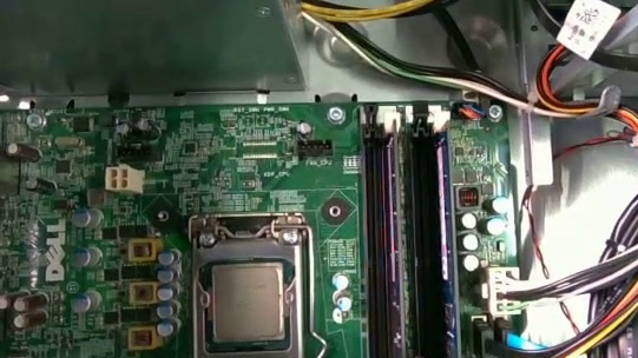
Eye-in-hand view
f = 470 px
How wide is the processor socket at pixel (248, 289), for grasping purposes (mm)?
30 mm
How far does the green motherboard at pixel (190, 282) sit from the processor socket at pixel (248, 289) (mm)?
26 mm
Tell me how far into the scene the processor socket at pixel (248, 289) sits, measured from the camera. I need it in mm.
198 mm
